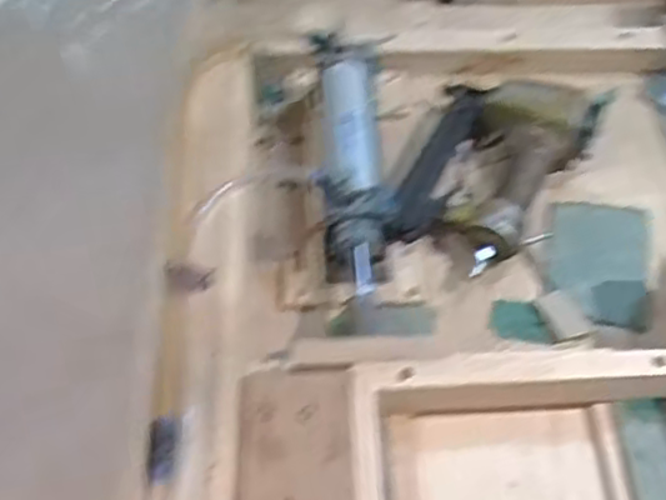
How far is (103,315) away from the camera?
1.780 ft

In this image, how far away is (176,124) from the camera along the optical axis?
67.7 centimetres

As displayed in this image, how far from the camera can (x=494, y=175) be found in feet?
2.553

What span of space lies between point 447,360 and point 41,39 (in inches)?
16.51

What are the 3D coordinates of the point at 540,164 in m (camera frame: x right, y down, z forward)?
(0.194, -0.080, 0.755)

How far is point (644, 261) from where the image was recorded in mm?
744

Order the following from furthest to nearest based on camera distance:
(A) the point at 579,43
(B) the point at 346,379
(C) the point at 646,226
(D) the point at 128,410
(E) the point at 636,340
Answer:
1. (A) the point at 579,43
2. (C) the point at 646,226
3. (E) the point at 636,340
4. (B) the point at 346,379
5. (D) the point at 128,410

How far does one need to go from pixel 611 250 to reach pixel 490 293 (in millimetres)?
126

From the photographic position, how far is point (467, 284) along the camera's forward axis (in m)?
0.727

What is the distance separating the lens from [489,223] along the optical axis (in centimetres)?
70.9

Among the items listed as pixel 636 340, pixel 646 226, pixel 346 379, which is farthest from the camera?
pixel 646 226

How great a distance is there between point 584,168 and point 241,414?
447mm

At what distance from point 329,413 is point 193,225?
0.184m

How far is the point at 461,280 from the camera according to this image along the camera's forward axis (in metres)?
0.729

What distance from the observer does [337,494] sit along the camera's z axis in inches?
21.52

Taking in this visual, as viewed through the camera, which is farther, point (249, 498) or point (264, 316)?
point (264, 316)

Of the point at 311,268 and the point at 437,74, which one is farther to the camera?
the point at 437,74

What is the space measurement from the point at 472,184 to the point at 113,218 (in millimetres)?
363

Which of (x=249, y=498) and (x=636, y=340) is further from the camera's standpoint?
(x=636, y=340)

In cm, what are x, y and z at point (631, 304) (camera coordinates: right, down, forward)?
(26.6, 4.8, 71.6)

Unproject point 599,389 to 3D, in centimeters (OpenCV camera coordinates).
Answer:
(20.0, 10.5, 60.6)

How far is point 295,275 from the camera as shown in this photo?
71.9cm

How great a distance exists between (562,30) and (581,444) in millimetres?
489
